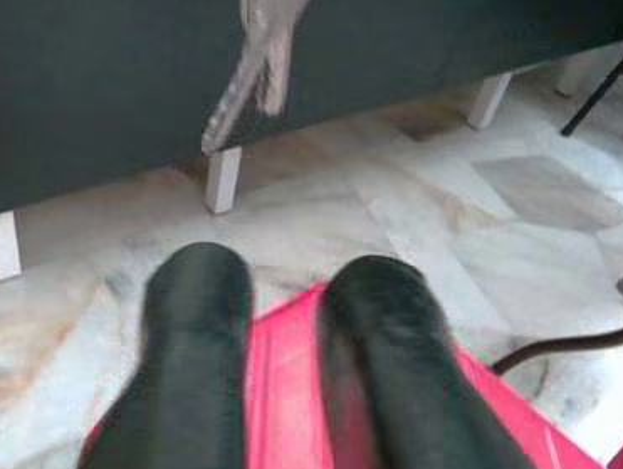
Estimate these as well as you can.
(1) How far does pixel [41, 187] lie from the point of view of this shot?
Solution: 833 mm
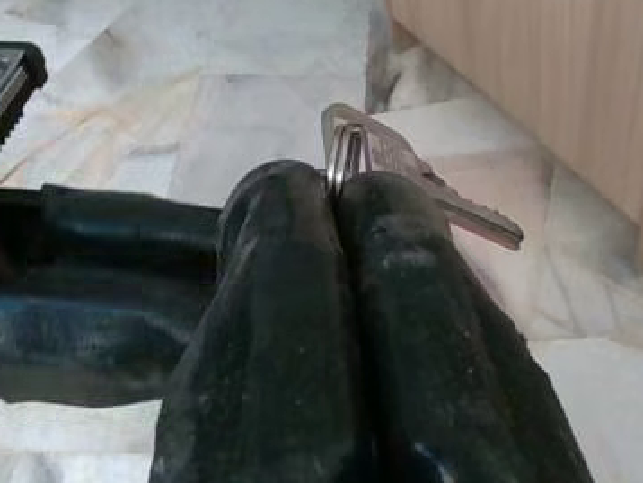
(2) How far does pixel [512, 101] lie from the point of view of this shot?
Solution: 981 mm
